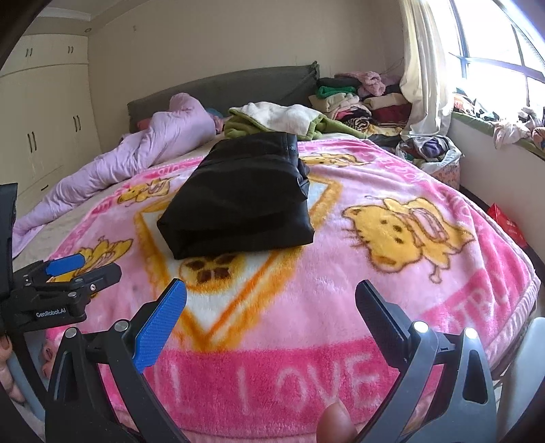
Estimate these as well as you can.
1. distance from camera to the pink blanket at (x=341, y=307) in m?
approx. 0.190 meters
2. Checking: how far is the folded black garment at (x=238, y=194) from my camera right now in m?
approx. 0.249 meters
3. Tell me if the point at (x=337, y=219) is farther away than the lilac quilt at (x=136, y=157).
no
